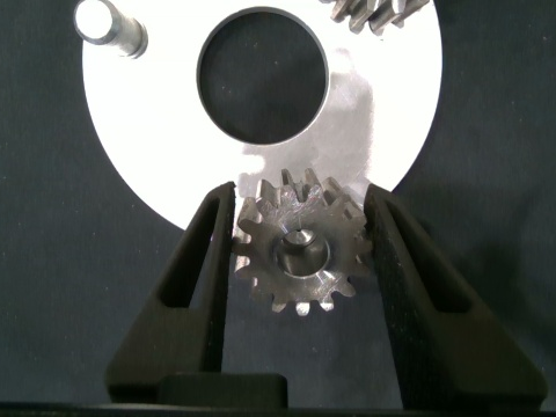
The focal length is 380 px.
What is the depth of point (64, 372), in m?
0.180
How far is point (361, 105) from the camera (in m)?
0.145
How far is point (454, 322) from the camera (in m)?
0.075
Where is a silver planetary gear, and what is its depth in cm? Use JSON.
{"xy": [302, 243], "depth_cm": 11.7}
